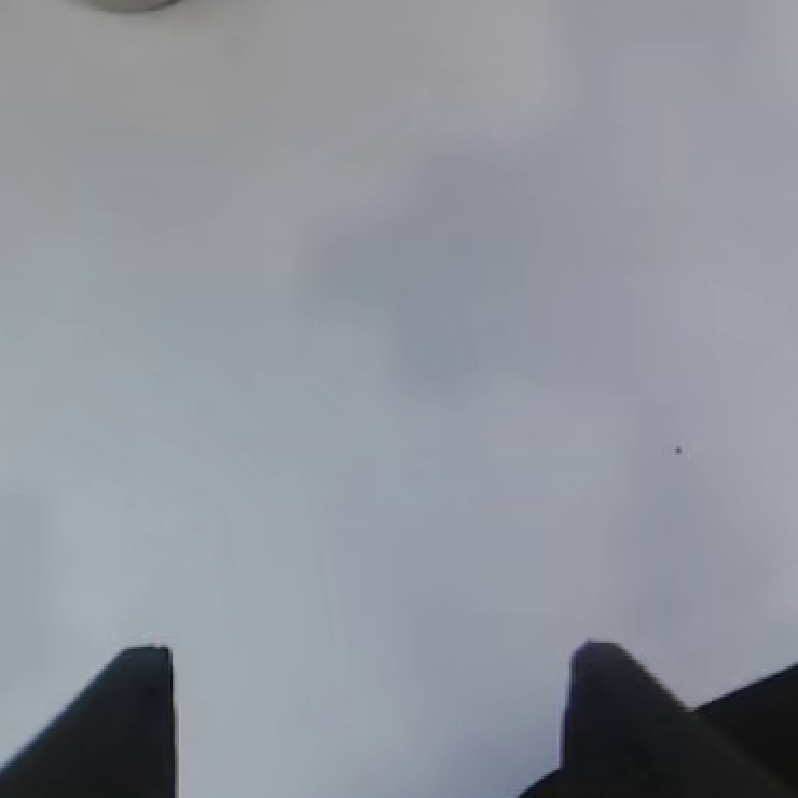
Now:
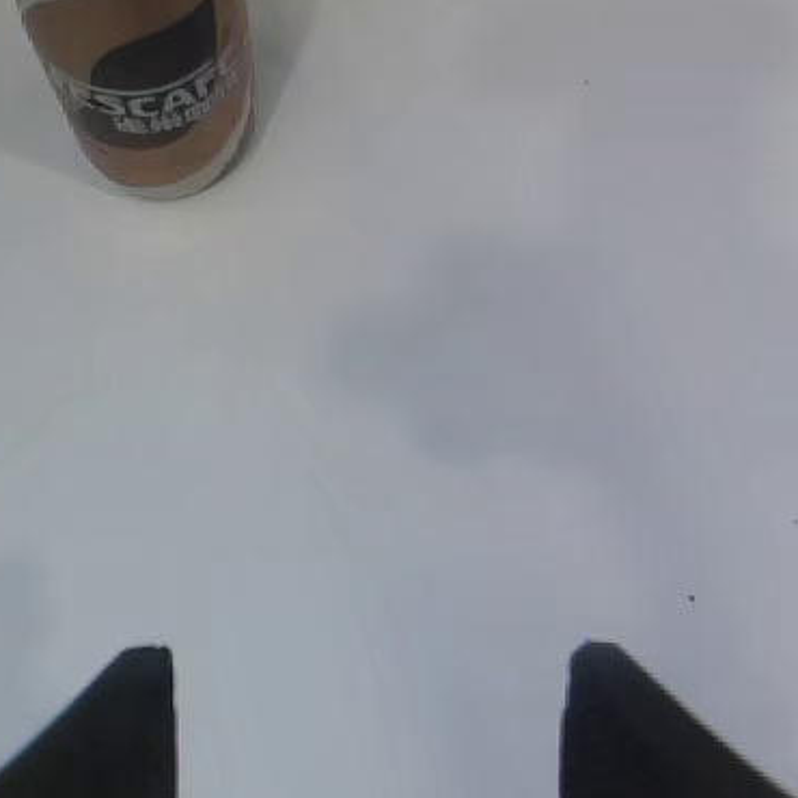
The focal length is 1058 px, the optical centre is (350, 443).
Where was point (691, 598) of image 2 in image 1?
[671, 451]
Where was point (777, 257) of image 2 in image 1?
[781, 93]
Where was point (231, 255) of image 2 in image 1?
[197, 78]
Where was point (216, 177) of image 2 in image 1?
out of view
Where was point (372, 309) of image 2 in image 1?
[348, 141]
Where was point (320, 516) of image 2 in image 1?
[290, 362]
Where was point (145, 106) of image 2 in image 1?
out of view
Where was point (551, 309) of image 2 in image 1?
[539, 145]
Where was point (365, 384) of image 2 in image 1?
[340, 223]
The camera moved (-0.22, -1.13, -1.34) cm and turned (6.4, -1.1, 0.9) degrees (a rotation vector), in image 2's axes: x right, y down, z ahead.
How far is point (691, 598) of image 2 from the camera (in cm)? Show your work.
In image 1: (671, 451)
Lens distortion: small
Corrected for the turn = (671, 451) rotated by (-6.4, 1.1, -0.9) degrees = (697, 565)
Shift in y = 565 − 598 = -33 px
Pixels from centre = 565 − 443 = 122 px
Depth = (focal length × move down − pixels from centre × move ahead) / shift = (1058 × (-1.13) − 122 × (-1.34)) / (-33) = (-1195.54 − (-163.48)) / (-33) = -1032.06 / (-33) = 31.3 cm
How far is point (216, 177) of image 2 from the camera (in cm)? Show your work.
In image 1: out of view, so can't triangulate
Depth ≈ 34.4 cm
